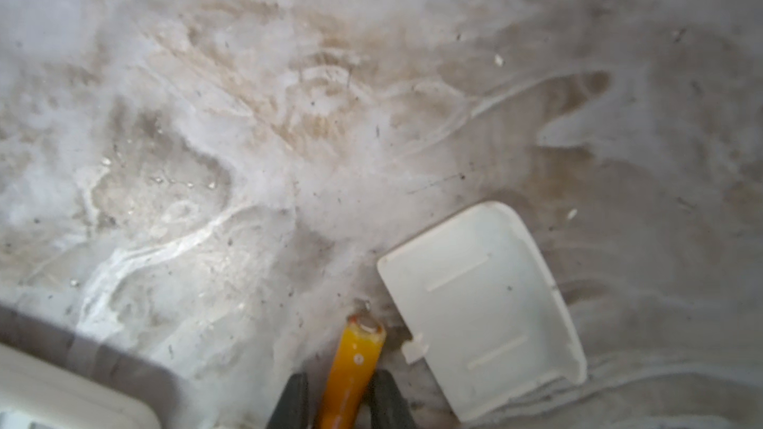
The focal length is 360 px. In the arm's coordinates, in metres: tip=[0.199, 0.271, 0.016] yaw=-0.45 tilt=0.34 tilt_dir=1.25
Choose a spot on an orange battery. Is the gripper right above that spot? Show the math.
Orange battery: pixel (354, 356)
Spot straight below the gripper: (335, 391)
Gap right in the image ≈ 0.006 m
Gap up in the image ≈ 0.014 m
Image right, in the arm's axes = (cos(yaw), sin(yaw)) = (cos(-0.45), sin(-0.45)) = (0.900, -0.435)
Image up, in the arm's axes = (-sin(yaw), cos(yaw)) = (0.435, 0.900)
Move = gap right × image right + gap up × image up = 0.006 × (0.900, -0.435) + 0.014 × (0.435, 0.900) = (0.011, 0.010) m
Goal = tip + move = (0.199, 0.271) + (0.011, 0.010) = (0.210, 0.281) m
Length of the move = √(0.011² + 0.010²) = 0.015 m
Lined up (within 0.02 m)? 0.015 < 0.02, so yes
